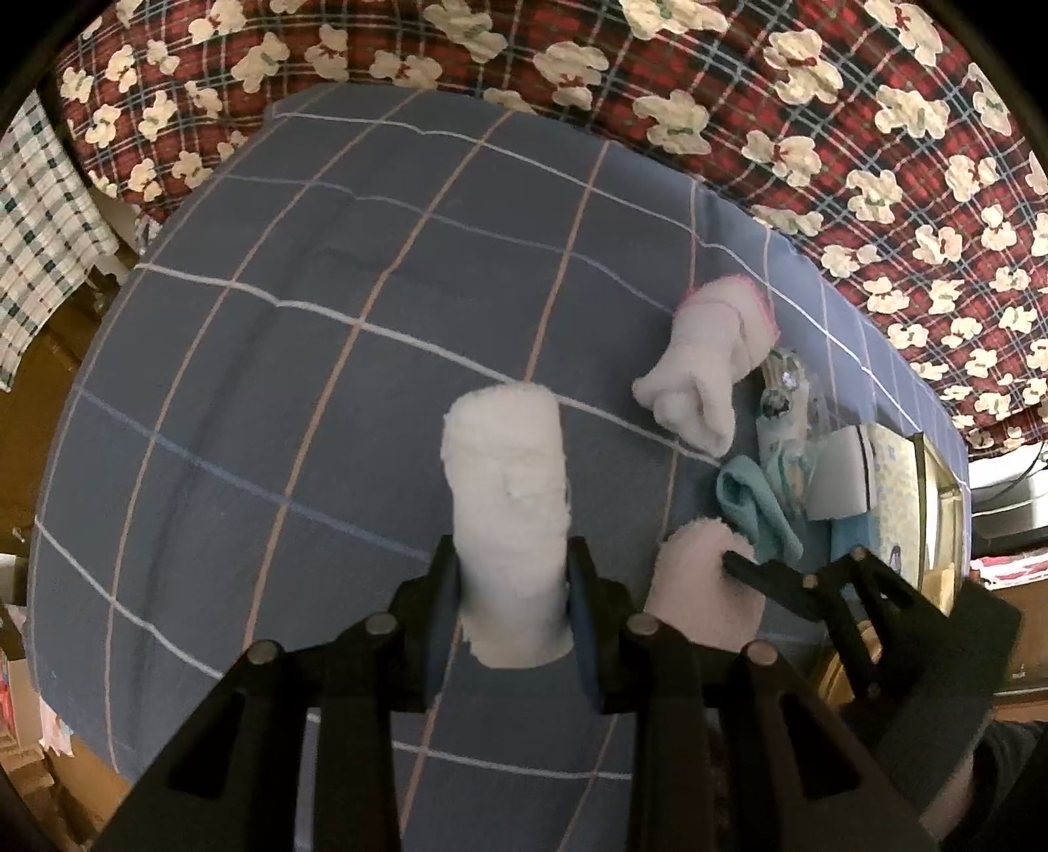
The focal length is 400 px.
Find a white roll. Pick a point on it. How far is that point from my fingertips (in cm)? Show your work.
Where the fingertips would meet: pixel (511, 551), depth ≈ 13.1 cm
White roll: pixel (504, 445), depth ≈ 10.5 cm
Ahead = object depth − fingertip depth = 10.5 − 13.1 = -2.6 cm
Right of the fingertips ≈ -0.2 cm
Down from the fingertips ≈ -3.5 cm
Straight-line distance = √(ahead² + right² + down²) = √((-2.6)² + (-0.2)² + (-3.5)²) = 4.4 cm
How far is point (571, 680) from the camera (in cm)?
16.7
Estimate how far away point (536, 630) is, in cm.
10.3
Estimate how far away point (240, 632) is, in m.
0.136
